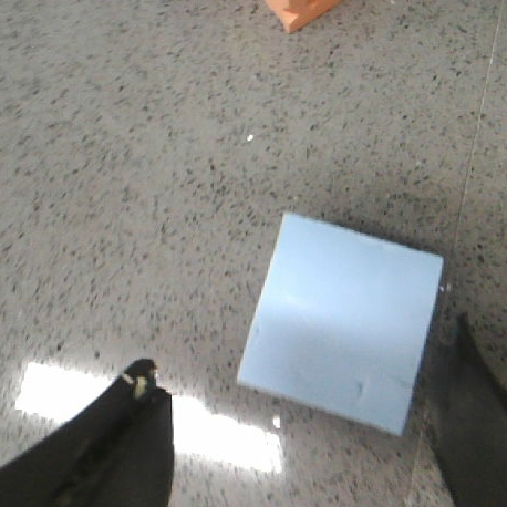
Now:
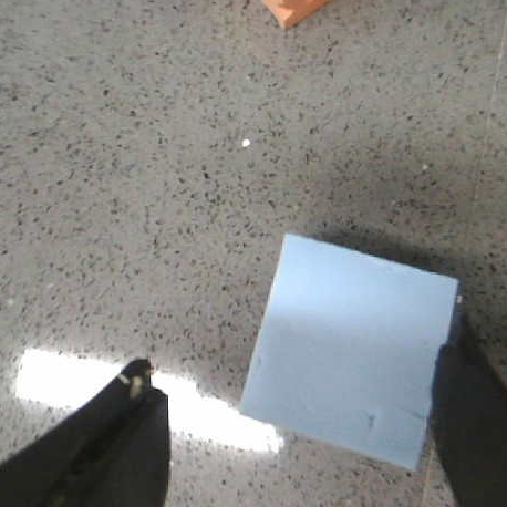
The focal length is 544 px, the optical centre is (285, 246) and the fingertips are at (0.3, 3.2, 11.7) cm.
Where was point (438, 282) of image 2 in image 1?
[426, 260]
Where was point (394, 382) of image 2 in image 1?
[382, 352]
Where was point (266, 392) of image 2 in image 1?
[263, 359]
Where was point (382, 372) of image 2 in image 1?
[371, 342]
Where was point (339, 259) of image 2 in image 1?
[334, 238]
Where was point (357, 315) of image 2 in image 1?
[349, 289]
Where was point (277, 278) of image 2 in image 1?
[275, 254]
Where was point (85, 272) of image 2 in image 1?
[96, 256]
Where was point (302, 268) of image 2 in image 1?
[300, 245]
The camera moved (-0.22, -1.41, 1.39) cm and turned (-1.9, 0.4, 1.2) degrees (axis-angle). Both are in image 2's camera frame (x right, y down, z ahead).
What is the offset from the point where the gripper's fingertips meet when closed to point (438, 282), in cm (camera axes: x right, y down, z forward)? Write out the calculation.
In image 1: (426, 260)
Lens distortion: small
Without the rotation = (426, 260) rotated by (1.9, -0.4, -1.2) degrees = (422, 239)
Disparity in y = 239 - 282 = -43 px
Pixels from centre = 239 - 246 = -7 px
Depth = (focal length * move down - pixels from centre * move ahead) / disparity = (544 * (-1.41) - (-7) * 1.39) / (-43) = (-767.04 - (-9.73)) / (-43) = -757.31 / (-43) = 17.6 cm
Right of the camera = (x - centre x) * depth / focal length = (438 - 285) * 17.6 / 544 = 5.0 cm
Down from the camera = (y - centre y) * depth / focal length = (282 - 246) * 17.6 / 544 = 1.2 cm
Offset = (right, down, depth) - fingertips = (5.0, 1.2, 17.6) - (0.3, 3.2, 11.7) = (4.7, -2.0, 5.9) cm
Between the fingers? no
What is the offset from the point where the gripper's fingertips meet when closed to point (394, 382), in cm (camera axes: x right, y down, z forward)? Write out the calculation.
In image 1: (382, 352)
Lens distortion: small
Without the rotation = (382, 352) rotated by (1.9, -0.4, -1.2) degrees = (380, 331)
Disparity in y = 331 - 382 = -51 px
Pixels from centre = 331 - 246 = 85 px
Depth = (focal length * move down - pixels from centre * move ahead) / disparity = (544 * (-1.41) - 85 * 1.39) / (-51) = (-767.04 - 118.15) / (-51) = -885.19 / (-51) = 17.4 cm
Right of the camera = (x - centre x) * depth / focal length = (394 - 285) * 17.4 / 544 = 3.5 cm
Down from the camera = (y - centre y) * depth / focal length = (382 - 246) * 17.4 / 544 = 4.3 cm
Offset = (right, down, depth) - fingertips = (3.5, 4.3, 17.4) - (0.3, 3.2, 11.7) = (3.2, 1.1, 5.7) cm
Between the fingers? no
